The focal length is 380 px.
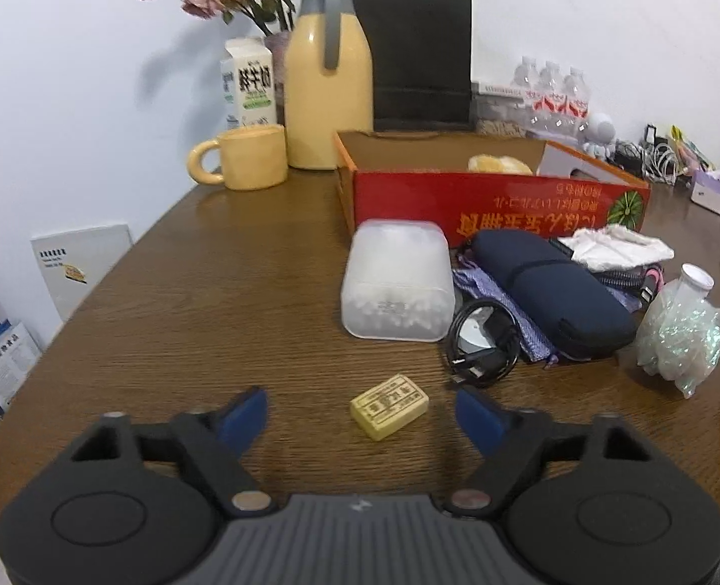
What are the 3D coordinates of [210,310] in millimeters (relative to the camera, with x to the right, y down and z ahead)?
(-105, 12, 250)

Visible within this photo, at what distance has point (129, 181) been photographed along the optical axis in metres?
0.78

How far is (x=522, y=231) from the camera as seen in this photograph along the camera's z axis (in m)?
0.28

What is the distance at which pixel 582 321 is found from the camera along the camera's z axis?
0.18 m

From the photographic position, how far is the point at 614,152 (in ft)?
2.36

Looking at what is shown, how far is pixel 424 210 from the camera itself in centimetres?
29.1

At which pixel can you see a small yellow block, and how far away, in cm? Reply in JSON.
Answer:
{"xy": [388, 413], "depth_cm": 16.1}

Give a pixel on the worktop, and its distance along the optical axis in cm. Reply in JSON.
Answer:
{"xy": [214, 284], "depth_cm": 27.8}

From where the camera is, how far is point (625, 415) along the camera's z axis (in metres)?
0.16

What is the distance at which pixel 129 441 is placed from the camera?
0.241 ft

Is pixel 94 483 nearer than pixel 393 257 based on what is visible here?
Yes

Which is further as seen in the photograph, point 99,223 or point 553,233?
point 99,223

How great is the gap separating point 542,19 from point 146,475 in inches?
37.55

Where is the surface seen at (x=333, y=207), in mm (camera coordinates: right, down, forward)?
(-29, -94, 410)

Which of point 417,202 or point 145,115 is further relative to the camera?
point 145,115

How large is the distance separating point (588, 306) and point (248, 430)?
19.3 cm

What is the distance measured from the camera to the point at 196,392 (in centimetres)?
18.6

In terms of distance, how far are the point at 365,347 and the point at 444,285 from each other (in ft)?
0.19

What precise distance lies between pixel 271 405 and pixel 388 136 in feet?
1.30
